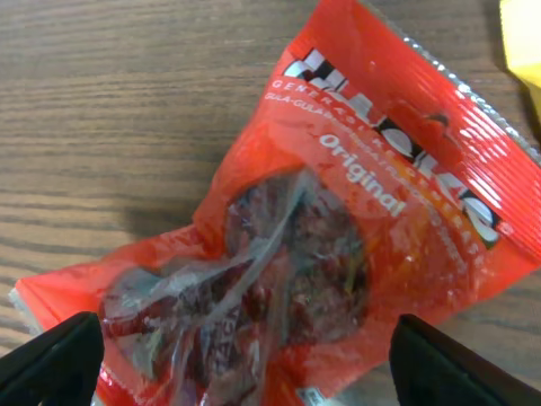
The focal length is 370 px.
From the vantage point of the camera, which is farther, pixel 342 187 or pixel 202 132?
pixel 202 132

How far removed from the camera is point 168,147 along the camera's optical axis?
0.544 feet

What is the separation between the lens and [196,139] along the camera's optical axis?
0.164 m

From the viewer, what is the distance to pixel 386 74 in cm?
12.8

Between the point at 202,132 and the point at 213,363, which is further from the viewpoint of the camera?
the point at 202,132

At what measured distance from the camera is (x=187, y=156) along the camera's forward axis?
163 mm

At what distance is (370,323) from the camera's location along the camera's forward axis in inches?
4.19

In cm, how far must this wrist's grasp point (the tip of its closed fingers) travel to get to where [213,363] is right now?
1.3

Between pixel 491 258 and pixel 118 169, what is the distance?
15.2 centimetres

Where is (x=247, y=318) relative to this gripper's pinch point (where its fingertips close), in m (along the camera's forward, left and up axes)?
(0.008, -0.001, 0.001)

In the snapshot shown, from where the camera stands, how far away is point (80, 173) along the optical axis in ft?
0.566

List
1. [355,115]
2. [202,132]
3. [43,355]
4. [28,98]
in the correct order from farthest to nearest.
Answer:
[28,98], [202,132], [355,115], [43,355]

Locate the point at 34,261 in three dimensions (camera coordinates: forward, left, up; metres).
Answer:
(0.169, 0.115, -0.028)

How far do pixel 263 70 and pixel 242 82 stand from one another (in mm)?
11

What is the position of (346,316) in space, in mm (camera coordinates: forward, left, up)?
(106, -22, -32)

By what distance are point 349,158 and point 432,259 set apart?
0.037 m

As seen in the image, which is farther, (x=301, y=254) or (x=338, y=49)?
(x=338, y=49)

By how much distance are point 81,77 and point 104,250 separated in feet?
0.301

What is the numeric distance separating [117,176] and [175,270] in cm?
8.0

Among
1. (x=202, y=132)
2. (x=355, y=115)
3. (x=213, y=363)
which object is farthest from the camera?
(x=202, y=132)

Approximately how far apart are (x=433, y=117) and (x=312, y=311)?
0.075 metres

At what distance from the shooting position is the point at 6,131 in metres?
0.186

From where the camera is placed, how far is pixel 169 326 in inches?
3.93

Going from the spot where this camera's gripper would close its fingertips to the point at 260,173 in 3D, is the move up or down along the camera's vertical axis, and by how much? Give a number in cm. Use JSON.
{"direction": "up", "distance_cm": 4.3}

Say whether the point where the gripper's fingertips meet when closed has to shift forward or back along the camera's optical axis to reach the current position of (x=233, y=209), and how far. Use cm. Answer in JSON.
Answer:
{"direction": "forward", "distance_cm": 2.0}

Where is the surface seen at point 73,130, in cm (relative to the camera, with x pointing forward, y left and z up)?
(17.7, 9.9, 3.7)

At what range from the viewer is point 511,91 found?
0.470 feet
